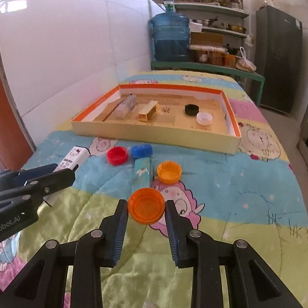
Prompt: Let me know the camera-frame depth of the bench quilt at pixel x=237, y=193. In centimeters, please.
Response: I'd estimate 16.9 centimeters.

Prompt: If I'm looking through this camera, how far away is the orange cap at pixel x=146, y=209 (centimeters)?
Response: It's roughly 11.8 centimeters from the lens.

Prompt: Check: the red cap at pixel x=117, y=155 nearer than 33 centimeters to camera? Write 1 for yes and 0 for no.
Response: 1

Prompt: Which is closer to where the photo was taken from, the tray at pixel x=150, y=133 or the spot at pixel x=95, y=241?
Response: Should be the spot at pixel x=95, y=241.

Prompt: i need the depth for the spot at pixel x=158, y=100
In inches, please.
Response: I'd estimate 15.0 inches.

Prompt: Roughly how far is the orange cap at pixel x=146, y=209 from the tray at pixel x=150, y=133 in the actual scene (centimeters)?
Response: Best guess: 14.2 centimeters.

